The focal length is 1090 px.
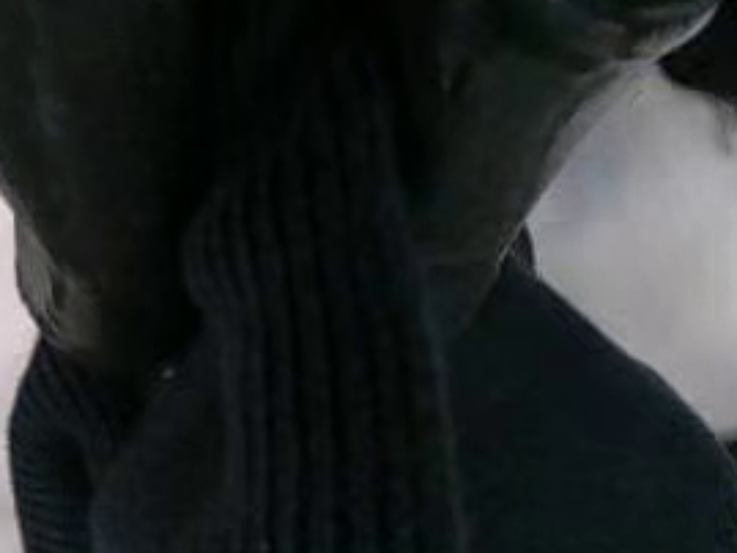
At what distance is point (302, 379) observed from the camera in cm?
5.7

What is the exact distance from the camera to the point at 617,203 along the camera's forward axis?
758mm

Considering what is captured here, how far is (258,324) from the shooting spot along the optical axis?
0.058 meters

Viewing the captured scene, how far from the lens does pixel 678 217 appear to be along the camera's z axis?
0.758 meters

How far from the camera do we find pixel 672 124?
747 mm

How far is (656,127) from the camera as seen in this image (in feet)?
2.451

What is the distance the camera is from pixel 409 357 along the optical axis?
58mm

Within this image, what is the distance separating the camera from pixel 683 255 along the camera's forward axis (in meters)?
0.763
